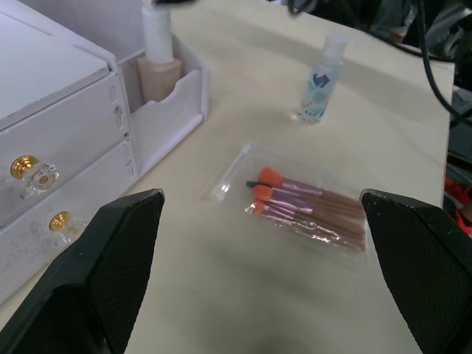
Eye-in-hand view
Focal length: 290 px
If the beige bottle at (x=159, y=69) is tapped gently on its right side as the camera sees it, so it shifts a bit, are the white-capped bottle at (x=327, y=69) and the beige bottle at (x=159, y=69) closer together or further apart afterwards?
further apart
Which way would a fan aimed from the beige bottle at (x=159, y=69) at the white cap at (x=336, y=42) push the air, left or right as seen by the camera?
right
